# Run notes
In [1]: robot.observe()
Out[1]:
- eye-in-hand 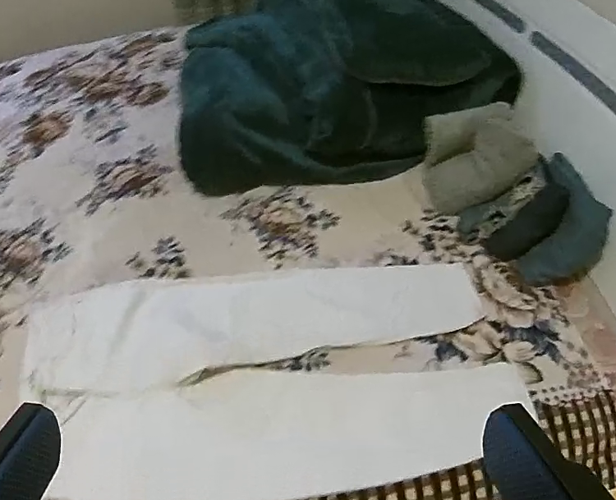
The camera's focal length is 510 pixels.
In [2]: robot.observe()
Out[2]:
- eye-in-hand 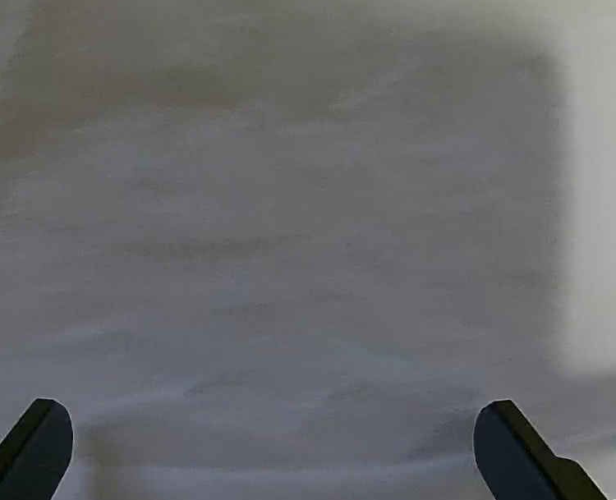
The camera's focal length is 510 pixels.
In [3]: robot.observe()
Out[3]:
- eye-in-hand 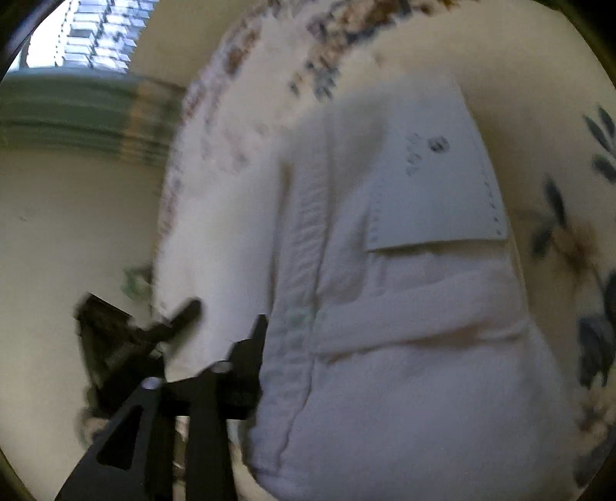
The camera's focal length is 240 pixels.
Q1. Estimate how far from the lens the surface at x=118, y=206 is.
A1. 1.296 metres

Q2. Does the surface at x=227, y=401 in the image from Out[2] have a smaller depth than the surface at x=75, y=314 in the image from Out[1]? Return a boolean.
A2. True

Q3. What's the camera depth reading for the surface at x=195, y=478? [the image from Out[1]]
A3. 0.504 metres

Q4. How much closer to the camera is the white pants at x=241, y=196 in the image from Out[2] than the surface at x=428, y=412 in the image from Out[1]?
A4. 0.408 metres

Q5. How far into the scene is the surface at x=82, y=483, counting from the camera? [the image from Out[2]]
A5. 0.168 metres

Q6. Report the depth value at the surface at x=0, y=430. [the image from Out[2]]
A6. 0.163 metres

